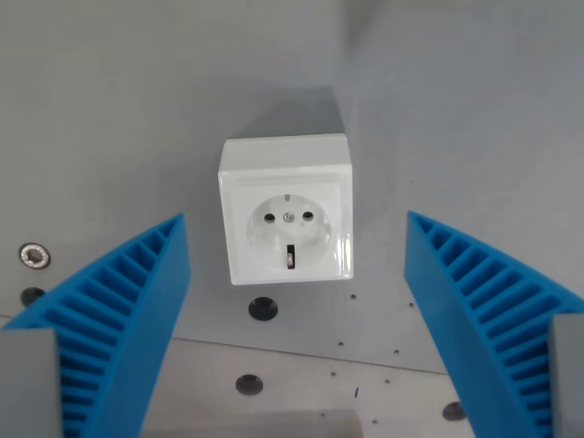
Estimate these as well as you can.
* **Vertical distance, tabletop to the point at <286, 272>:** 45mm
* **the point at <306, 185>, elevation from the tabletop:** 45mm
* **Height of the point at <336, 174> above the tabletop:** 45mm
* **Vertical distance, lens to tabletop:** 278mm
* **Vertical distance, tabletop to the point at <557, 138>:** 0mm
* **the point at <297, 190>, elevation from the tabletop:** 45mm
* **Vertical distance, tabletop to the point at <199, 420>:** 0mm
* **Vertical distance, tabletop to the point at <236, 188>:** 46mm
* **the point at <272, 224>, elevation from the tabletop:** 30mm
